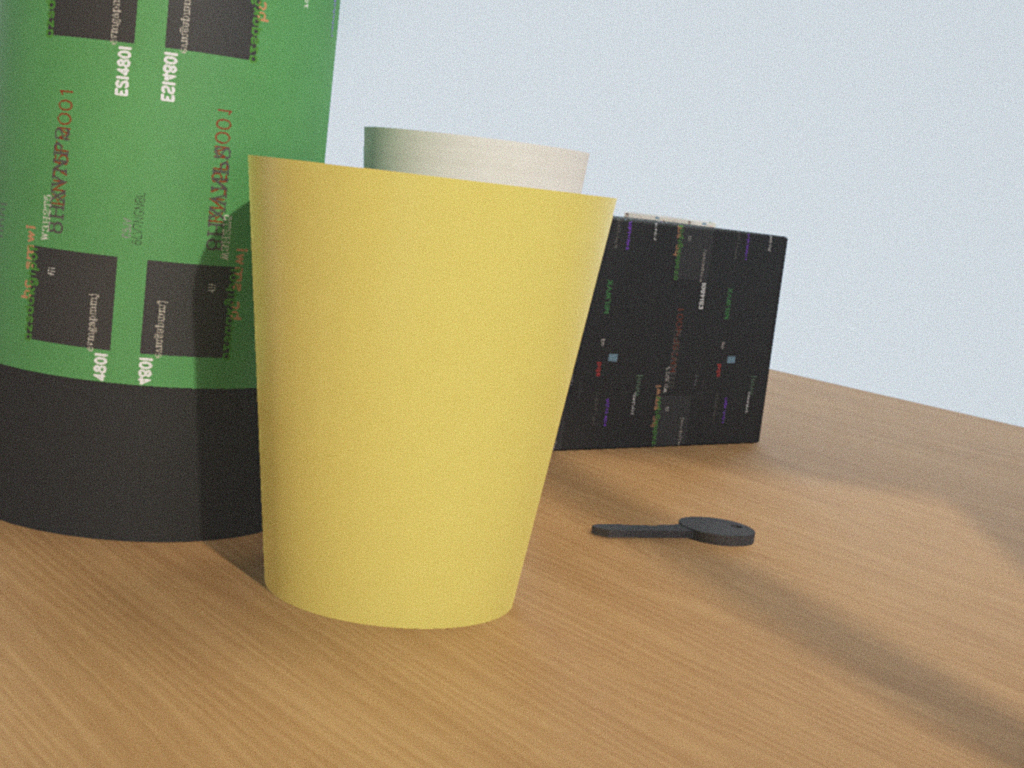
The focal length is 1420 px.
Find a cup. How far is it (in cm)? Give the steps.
Position in the image: (410, 382)
Edges: (379, 625), (432, 176)
Apparent span = √((432 - 379)² + (625 - 176)²) = 452 px
Physical span ≈ 10.0 cm
Depth = focal length × physical span / apparent span = 1420 × 10.0 / 452 = 31.4 cm
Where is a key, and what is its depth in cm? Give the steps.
Position in the image: (685, 529)
Edges: (612, 524), (754, 534)
Apparent span = √((754 - 612)² + (534 - 524)²) = 142 px
Physical span ≈ 4.4 cm
Depth = focal length × physical span / apparent span = 1420 × 4.4 / 142 = 44.0 cm
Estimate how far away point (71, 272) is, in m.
0.348
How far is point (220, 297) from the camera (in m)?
0.356
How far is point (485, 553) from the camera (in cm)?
31.8
